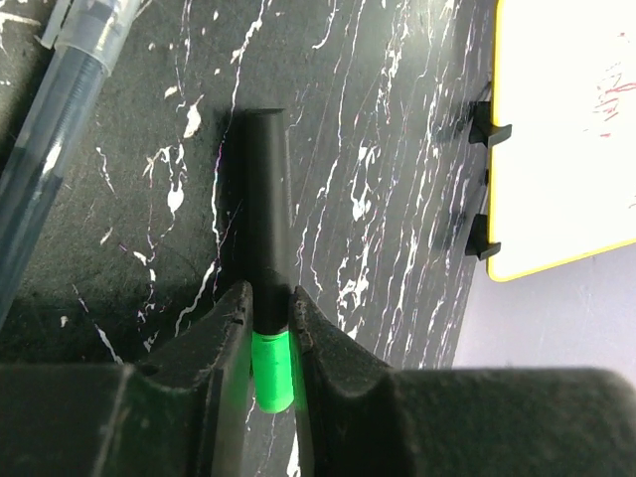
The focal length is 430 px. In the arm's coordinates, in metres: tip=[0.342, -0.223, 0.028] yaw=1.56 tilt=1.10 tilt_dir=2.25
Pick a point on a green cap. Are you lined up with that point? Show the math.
Green cap: at (269, 347)
Going straight down, the gripper lands at: (268, 293)
Offset right in the picture ~ -0.002 m
Offset up in the picture ~ -0.020 m
Picture right, in the arm's axes = (cos(yaw), sin(yaw)) = (cos(1.56), sin(1.56)) = (0.011, 1.000)
Picture up, in the arm's axes = (-sin(yaw), cos(yaw)) = (-1.000, 0.011)
Move = offset right * picture right + offset up * picture up = -0.002 * (0.011, 1.000) + (-0.020) * (-1.000, 0.011) = (0.020, -0.002) m
New position = tip + move = (0.342, -0.223) + (0.020, -0.002) = (0.362, -0.225) m
Distance to move = sqrt(0.020**2 + (-0.002)**2) = 0.02010 m
Lined up (within 0.02 m)? 0.02010 >= 0.02, so no
